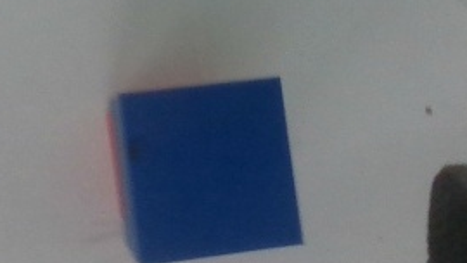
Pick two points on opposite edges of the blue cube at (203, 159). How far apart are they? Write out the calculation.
Real size ≈ 5.5 cm
Endpoints: (193, 88), (216, 252)
Apparent size = √((216 - 193)² + (252 - 88)²) = 166 px
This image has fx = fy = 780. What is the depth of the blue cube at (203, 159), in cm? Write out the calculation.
Distance from the camera = focal length × real size / apparent size = 780 × 5.5 / 166 = 25.8 cm
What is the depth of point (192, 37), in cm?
37.1
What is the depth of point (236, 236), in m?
0.251
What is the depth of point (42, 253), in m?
0.342
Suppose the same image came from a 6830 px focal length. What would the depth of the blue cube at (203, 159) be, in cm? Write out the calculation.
Distance from the camera = focal length × real size / apparent size = 6830 × 5.5 / 166 = 226.3 cm
